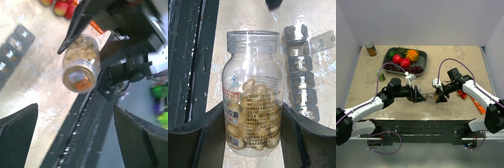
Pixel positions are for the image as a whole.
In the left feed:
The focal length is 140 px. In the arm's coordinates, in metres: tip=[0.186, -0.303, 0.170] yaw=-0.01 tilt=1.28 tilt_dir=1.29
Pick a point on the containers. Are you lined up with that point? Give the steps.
Containers: at (0, 66)
Where the gripper would land if lowered vertically: (22, 118)
Error right in the picture ~ -0.058 m
Error up in the picture ~ 0.079 m
Picture right, in the arm's axes = (cos(yaw), sin(yaw)) = (cos(-0.01), sin(-0.01)) = (1.000, -0.010)
Picture up, in the arm's axes = (-sin(yaw), cos(yaw)) = (0.010, 1.000)
Move = error right * picture right + error up * picture up = -0.058 * (1.000, -0.010) + 0.079 * (0.010, 1.000) = (-0.057, 0.080) m
New position = tip + move = (0.186, -0.303) + (-0.057, 0.080) = (0.129, -0.223) m
Distance to move = sqrt((-0.057)**2 + 0.080**2) = 0.098 m
Lined up (within 0.02 m)? 0.098 >= 0.02, so no
